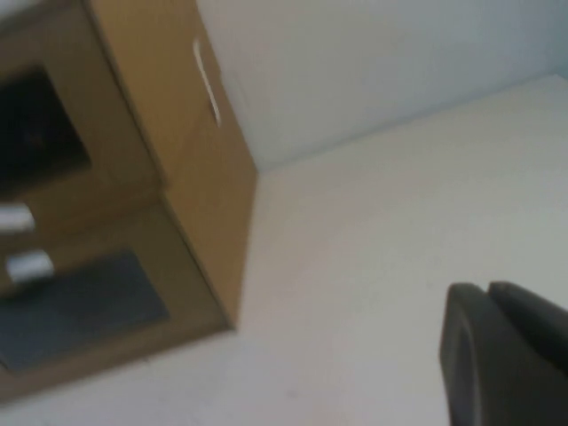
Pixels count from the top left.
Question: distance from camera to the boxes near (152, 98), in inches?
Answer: 17.7 in

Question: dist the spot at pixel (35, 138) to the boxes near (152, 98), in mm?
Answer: 97 mm

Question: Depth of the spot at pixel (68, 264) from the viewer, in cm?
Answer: 46.6 cm

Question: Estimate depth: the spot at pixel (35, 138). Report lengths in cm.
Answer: 41.1 cm

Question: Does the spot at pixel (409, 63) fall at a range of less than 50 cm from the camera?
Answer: nope

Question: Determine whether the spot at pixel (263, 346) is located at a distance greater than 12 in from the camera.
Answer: yep

